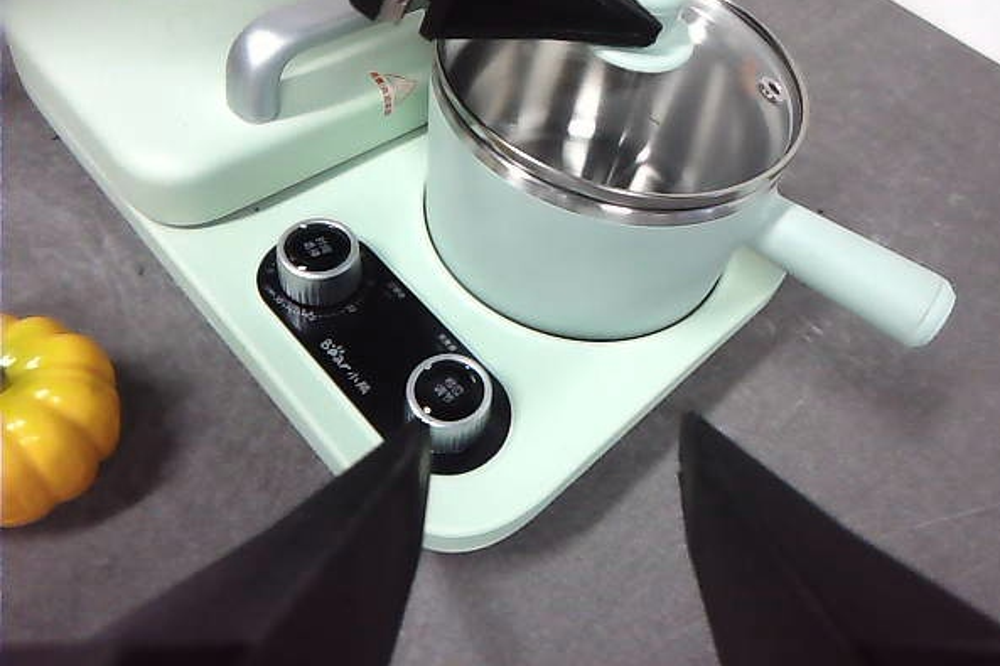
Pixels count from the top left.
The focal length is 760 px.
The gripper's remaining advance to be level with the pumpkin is 0.15 meters.
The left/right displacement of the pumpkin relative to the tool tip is 0.19 meters left.
